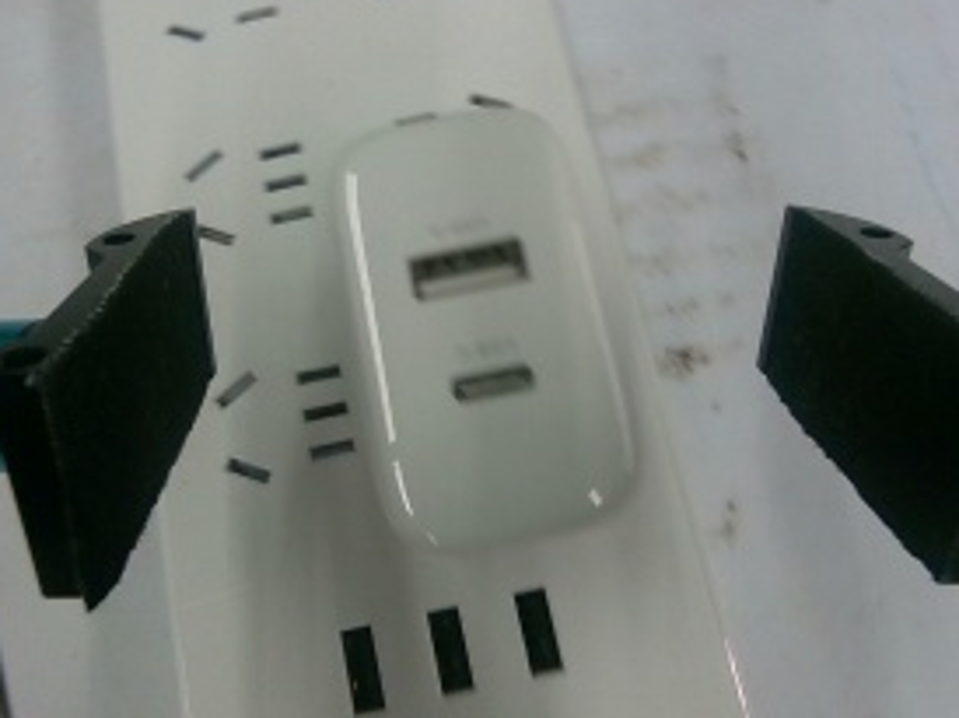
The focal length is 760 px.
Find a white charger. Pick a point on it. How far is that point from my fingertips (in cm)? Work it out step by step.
Where the fingertips would meet: pixel (486, 340), depth ≈ 11.2 cm
White charger: pixel (495, 439), depth ≈ 12.6 cm
Ahead = object depth - fingertip depth = 12.6 - 11.2 = 1.4 cm
Right of the fingertips ≈ 0.3 cm
Down from the fingertips ≈ 1.7 cm
Total distance = √(ahead² + right² + down²) = √(1.4² + 0.3² + 1.7²) = 2.2 cm
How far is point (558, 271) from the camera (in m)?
0.132
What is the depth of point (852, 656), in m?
0.143
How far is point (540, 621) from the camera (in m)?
0.118
